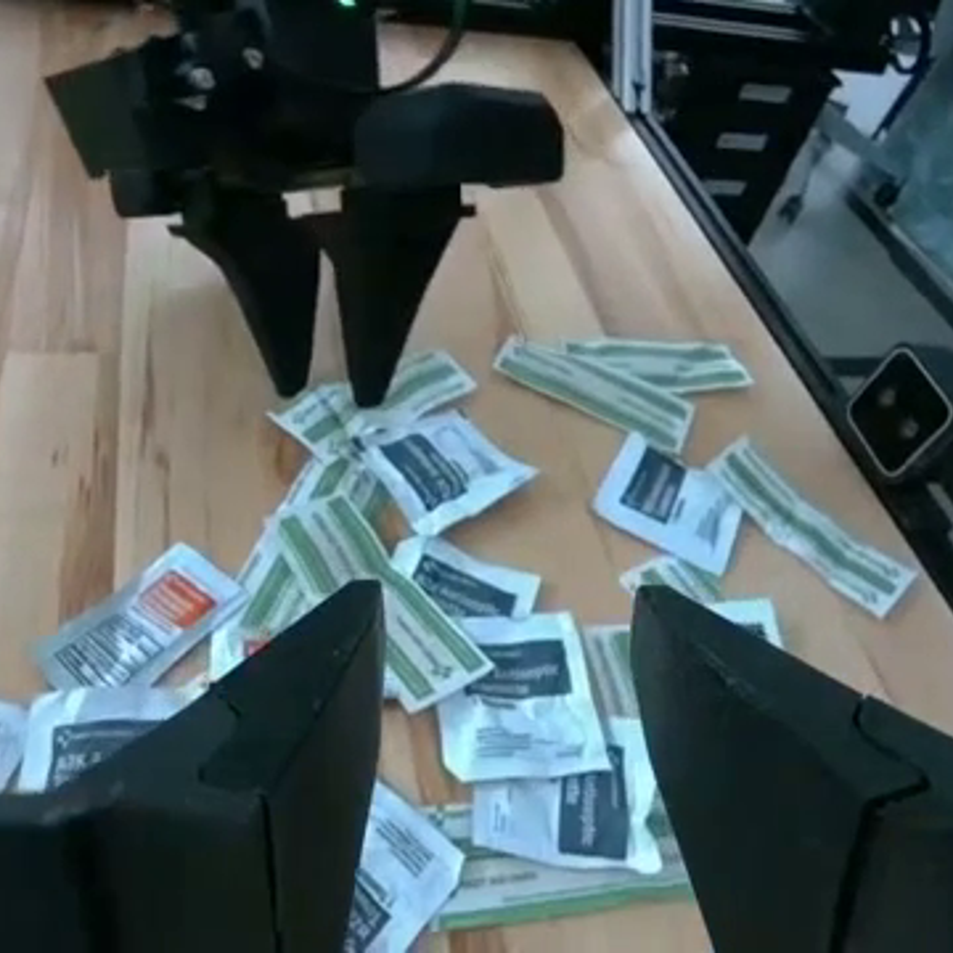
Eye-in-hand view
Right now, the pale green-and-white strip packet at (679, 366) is thirty-two centimetres from the gripper tips.
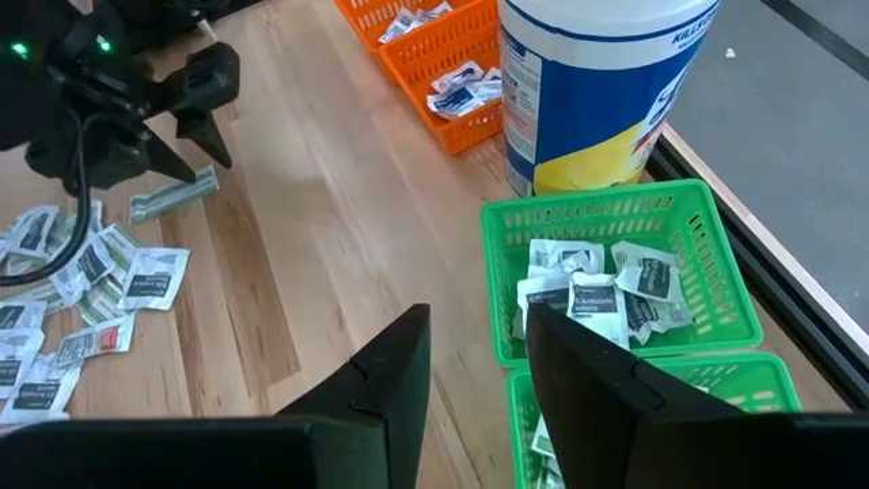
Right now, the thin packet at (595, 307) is twenty-one centimetres from the gripper tips.
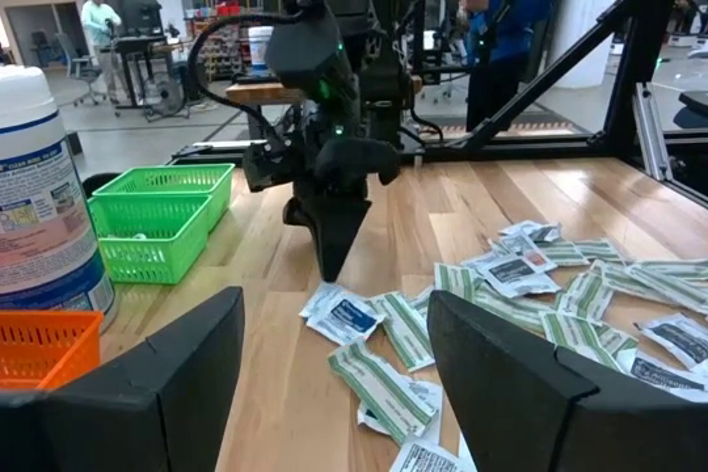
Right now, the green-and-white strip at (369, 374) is twenty-one centimetres from the gripper tips.
